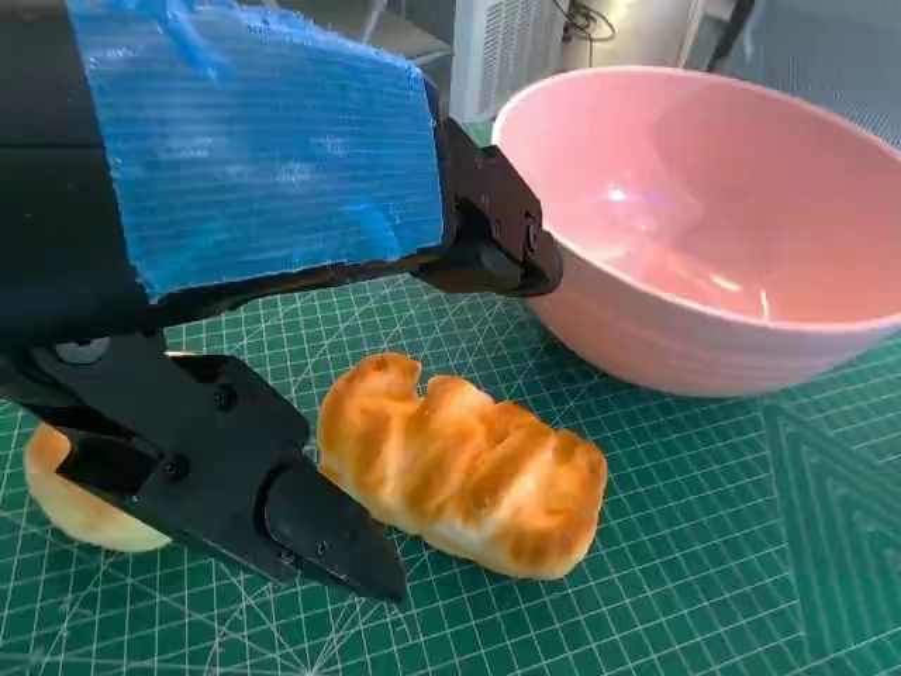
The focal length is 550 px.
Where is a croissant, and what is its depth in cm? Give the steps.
Pixel: (458, 468)
Edges: (324, 402), (594, 534)
Span in the image = √((594 − 324)² + (534 − 402)²) = 301 px
True span ≈ 10.5 cm
Distance = focal length × true span ÷ span in the image = 550 × 10.5 ÷ 301 = 19.2 cm
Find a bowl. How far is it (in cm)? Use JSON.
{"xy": [724, 214], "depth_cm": 31.5}
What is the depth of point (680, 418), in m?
0.260
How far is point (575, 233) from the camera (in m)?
0.311
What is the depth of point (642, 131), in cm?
31.2
